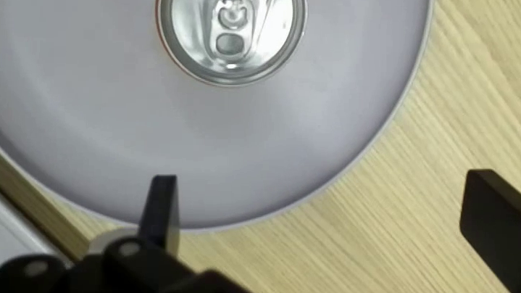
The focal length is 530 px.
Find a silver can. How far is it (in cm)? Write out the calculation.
Position in the image: (231, 3)
Opposite edges: (156, 9), (306, 9)
Apparent size = 306 − 156 = 150 px
Real size ≈ 5.6 cm
Depth = focal length × real size ÷ apparent size = 530 × 5.6 ÷ 150 = 19.8 cm
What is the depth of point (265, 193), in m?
0.316
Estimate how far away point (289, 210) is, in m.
0.327
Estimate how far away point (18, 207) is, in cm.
32.2
